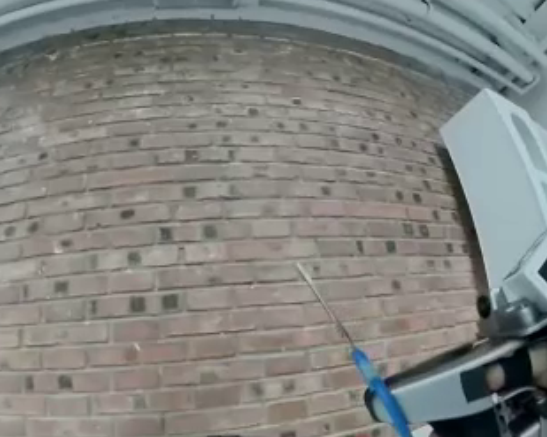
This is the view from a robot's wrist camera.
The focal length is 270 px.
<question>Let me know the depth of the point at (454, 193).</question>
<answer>41.3 inches</answer>
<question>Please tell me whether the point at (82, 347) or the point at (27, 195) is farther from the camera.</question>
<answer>the point at (27, 195)</answer>
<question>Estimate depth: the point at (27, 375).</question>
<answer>15.4 inches</answer>
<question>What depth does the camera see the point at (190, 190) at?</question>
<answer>28.4 inches</answer>
